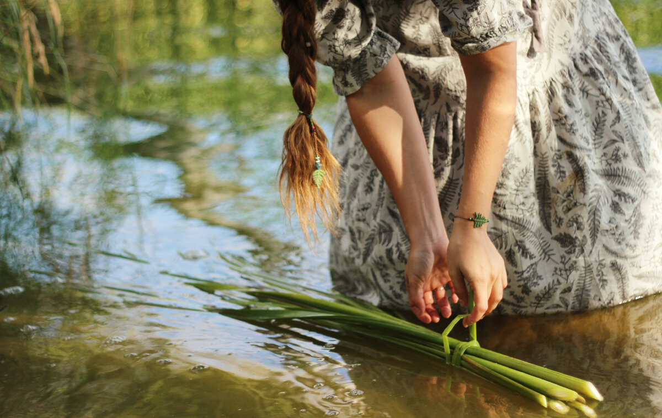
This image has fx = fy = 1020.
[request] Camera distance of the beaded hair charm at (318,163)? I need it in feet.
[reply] 5.6 ft.
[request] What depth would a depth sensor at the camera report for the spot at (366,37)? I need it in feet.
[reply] 5.8 ft.
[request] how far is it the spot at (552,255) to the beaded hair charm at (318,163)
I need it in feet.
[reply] 1.8 ft.
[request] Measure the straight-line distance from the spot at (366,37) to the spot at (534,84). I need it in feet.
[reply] 1.2 ft.
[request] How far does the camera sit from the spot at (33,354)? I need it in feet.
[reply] 6.2 ft.
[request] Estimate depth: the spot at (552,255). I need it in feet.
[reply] 6.5 ft.
